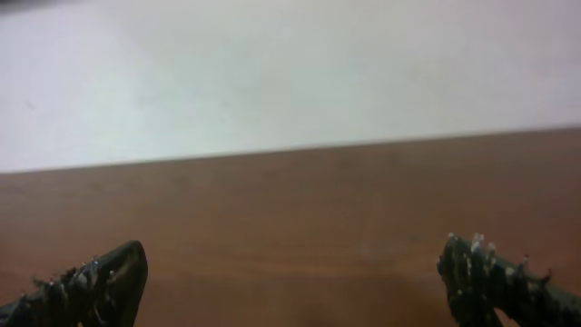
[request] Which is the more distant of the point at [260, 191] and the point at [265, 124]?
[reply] point at [265, 124]
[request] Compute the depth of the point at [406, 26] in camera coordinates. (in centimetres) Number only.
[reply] 51.2
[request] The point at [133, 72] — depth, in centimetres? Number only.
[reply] 60.9
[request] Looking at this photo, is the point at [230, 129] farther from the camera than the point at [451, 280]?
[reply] Yes
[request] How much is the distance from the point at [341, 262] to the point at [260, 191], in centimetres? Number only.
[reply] 20.2
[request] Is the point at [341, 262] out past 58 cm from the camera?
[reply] No
